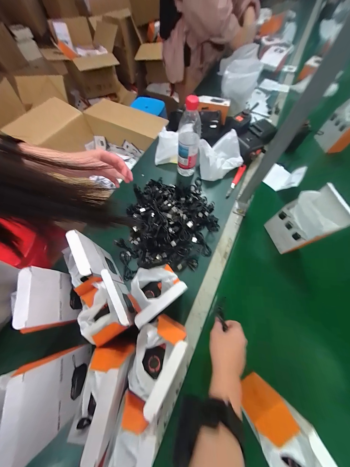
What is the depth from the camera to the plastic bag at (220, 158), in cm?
55.0
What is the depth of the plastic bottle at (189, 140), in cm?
49.0
